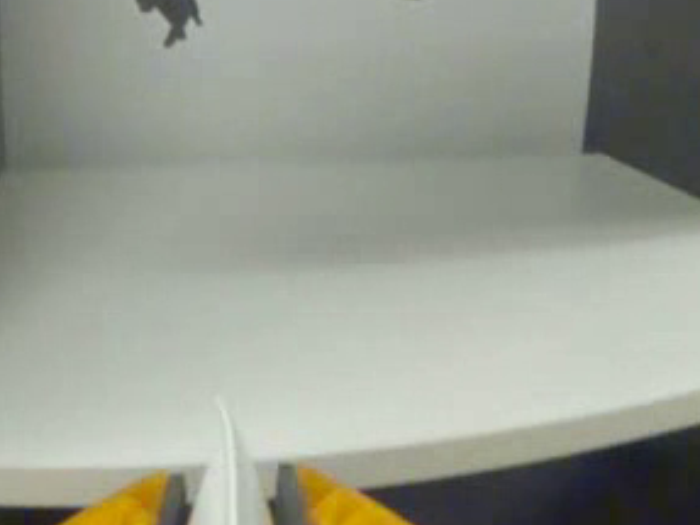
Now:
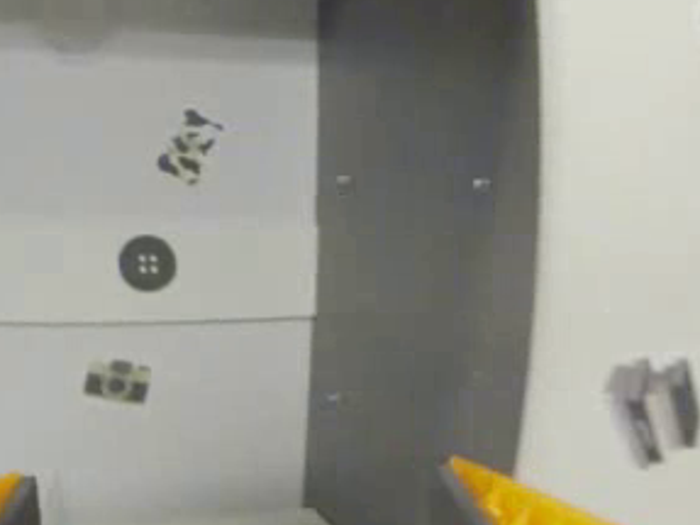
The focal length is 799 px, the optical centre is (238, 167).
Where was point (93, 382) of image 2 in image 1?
out of view
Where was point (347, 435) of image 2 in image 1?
[669, 31]
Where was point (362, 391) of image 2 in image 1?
out of view
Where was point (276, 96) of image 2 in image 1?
out of view
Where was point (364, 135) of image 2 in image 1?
out of view
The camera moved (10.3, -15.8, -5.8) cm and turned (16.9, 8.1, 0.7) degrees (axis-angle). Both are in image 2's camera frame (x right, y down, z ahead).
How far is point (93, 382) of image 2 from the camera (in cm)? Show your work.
Match in image 1: out of view, so can't triangulate
Depth ~ 51.2 cm
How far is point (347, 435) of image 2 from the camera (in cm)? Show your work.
Match in image 1: (669, 31)
Lens distortion: too large to triangulate
Depth ~ 48.6 cm
